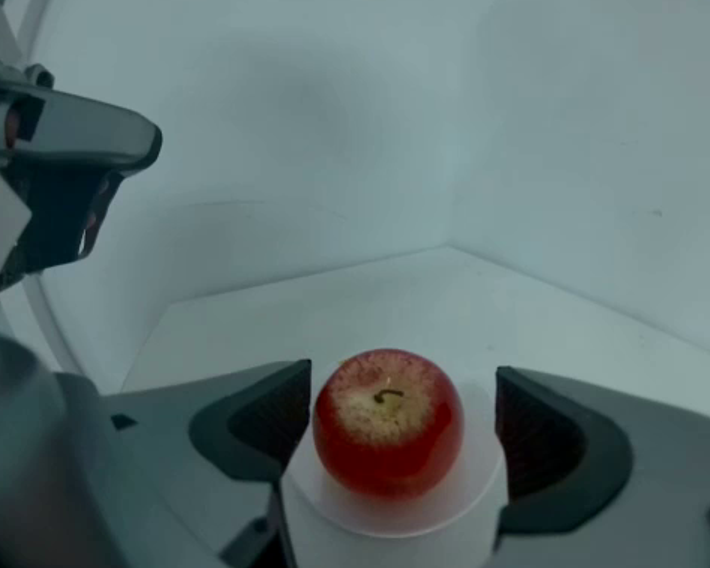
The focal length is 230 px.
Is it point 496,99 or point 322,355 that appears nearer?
point 322,355

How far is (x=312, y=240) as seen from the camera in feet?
1.402

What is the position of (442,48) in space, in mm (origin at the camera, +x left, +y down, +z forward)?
(-173, -528, 321)

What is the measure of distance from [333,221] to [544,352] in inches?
15.39

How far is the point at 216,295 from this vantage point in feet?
1.258

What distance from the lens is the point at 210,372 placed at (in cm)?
22.4

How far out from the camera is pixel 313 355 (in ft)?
0.794

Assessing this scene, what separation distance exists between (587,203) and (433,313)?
28.2 centimetres

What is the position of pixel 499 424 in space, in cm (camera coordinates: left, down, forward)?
(-5.4, 5.8, 7.2)

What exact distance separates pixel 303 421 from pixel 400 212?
444 mm

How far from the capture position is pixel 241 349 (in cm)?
25.7

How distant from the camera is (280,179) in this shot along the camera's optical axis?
14.40 inches

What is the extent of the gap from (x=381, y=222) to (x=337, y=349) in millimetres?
296

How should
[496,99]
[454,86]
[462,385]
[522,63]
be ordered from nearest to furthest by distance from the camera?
[462,385] < [522,63] < [496,99] < [454,86]

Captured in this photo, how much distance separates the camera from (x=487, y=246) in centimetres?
41.2

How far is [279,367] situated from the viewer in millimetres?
79

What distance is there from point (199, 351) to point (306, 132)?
1.195 ft

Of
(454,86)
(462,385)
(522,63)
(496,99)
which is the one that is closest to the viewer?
(462,385)

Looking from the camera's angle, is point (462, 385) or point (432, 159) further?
point (432, 159)

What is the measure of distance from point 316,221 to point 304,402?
0.371 m

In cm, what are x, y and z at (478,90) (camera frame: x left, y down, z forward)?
(-23.6, -38.9, 31.2)

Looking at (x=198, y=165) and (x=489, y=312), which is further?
(x=198, y=165)

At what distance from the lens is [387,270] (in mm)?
422
